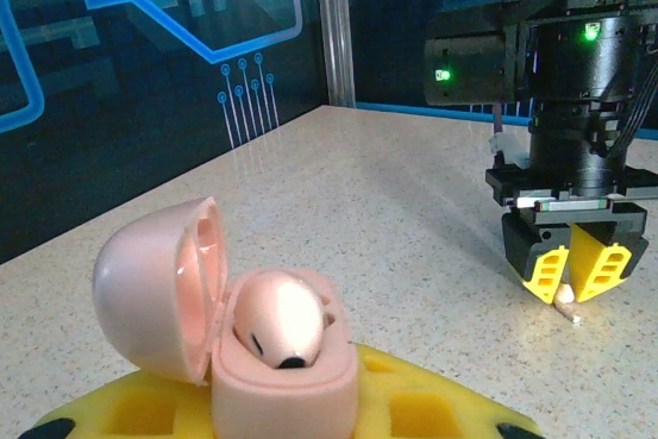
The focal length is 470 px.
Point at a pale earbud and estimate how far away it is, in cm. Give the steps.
Pixel: (279, 309)
Edges: (235, 319), (323, 319)
Size in the image = 323 - 235 = 88 px
Real size ≈ 1.2 cm
Distance from the camera = focal length × real size / size in the image = 470 × 1.2 / 88 = 6.4 cm
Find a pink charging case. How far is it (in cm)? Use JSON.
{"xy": [164, 300], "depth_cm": 5.7}
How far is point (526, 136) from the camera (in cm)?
63.0
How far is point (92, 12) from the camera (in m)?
0.559
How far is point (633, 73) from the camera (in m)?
0.273
